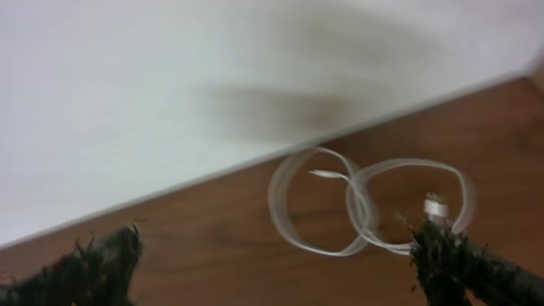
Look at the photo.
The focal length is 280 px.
The distance from the camera to the spot at pixel (150, 21) is 7.4 inches.
The straight-line distance between the spot at pixel (131, 41) and the spot at pixel (25, 58) is 2.7 inches.
Looking at the spot at pixel (131, 41) and the spot at pixel (405, 181), the one further back is the spot at pixel (405, 181).
From the viewpoint of this photo, the spot at pixel (25, 58) is 7.2 inches away.
Along the camera's viewing axis, the spot at pixel (240, 212) is 14.4 inches out.
The distance between the lens and the spot at pixel (494, 156) is 13.3 inches.
